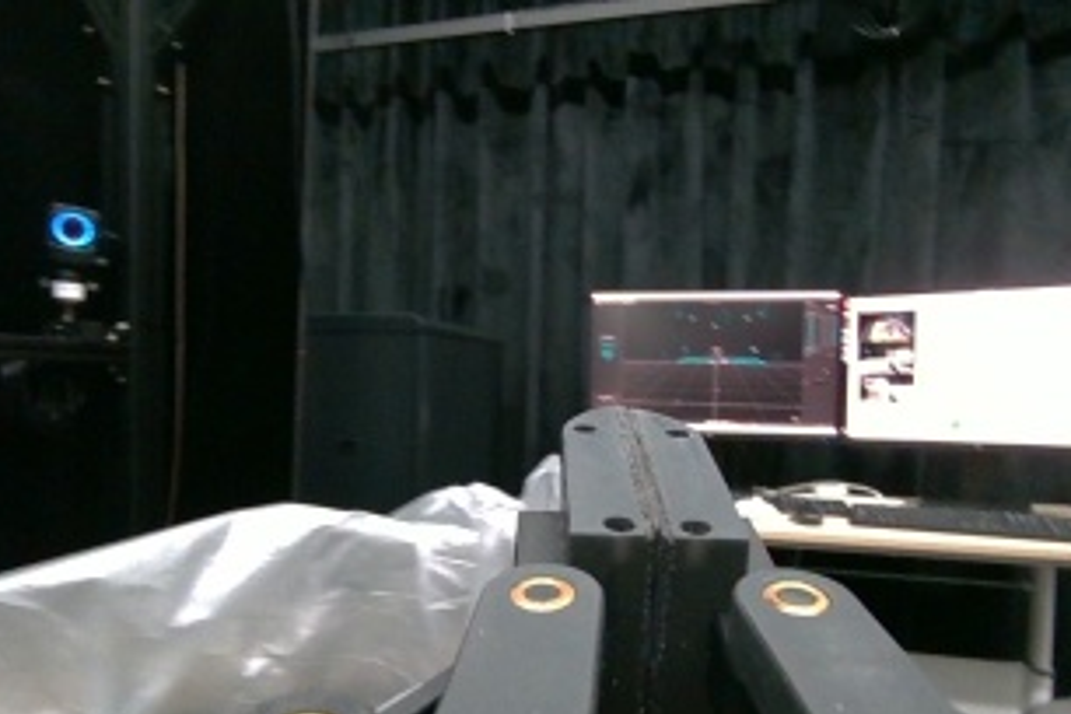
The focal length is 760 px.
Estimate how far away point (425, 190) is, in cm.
229.0
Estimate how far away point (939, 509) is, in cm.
161.3
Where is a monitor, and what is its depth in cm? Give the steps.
Location: (722, 358)
Opposite edges: (589, 364), (841, 364)
Span in the image = 841 - 589 = 252 px
True span: about 60.2 cm
Depth = focal length * true span / span in the image = 760 * 60.2 / 252 = 181.6 cm
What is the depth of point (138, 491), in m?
1.391
